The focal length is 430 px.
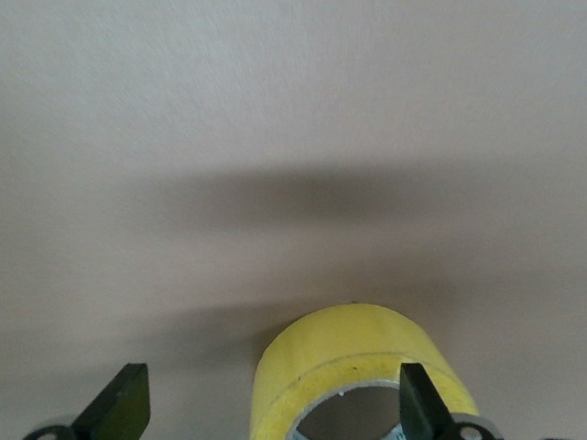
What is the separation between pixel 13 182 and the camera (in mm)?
200

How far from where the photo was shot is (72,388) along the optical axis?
227mm

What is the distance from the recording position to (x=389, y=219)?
0.216 m

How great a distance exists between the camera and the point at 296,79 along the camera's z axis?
0.647ft

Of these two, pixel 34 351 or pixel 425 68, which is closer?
pixel 425 68

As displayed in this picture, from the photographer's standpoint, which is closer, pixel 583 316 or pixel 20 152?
pixel 20 152

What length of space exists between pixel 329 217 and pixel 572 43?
145mm

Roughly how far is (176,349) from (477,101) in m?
0.197

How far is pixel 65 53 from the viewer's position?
189mm

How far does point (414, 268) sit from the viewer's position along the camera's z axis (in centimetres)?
22.3

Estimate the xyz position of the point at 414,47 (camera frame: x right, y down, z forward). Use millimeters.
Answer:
(57, -81, 197)

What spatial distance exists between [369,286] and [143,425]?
0.406 ft

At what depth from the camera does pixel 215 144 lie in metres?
0.202

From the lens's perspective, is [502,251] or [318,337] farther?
[502,251]

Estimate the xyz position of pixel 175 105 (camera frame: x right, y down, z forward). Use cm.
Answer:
(-5.4, -5.3, 19.7)

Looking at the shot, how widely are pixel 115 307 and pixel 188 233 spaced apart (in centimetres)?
5.4

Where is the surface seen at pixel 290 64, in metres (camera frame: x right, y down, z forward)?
(-0.001, -0.072, 0.195)

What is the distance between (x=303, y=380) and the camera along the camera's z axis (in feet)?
0.594

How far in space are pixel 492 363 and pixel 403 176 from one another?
0.122 meters

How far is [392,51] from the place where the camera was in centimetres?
19.7

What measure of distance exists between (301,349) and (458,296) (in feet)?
0.302
